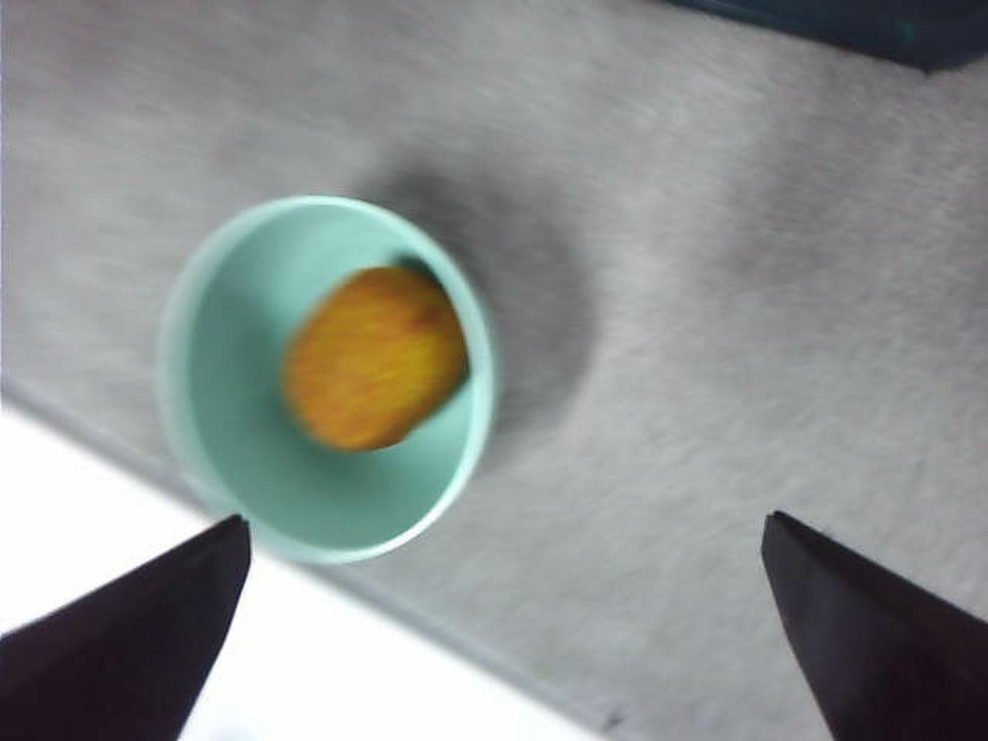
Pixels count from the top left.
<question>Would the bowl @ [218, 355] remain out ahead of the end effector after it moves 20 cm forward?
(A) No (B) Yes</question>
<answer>A</answer>
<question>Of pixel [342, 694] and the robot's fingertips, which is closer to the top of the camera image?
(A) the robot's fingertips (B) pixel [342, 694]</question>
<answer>A</answer>
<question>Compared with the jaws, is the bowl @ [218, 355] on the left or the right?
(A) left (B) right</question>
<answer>A</answer>
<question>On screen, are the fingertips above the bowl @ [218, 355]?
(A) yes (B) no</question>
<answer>B</answer>
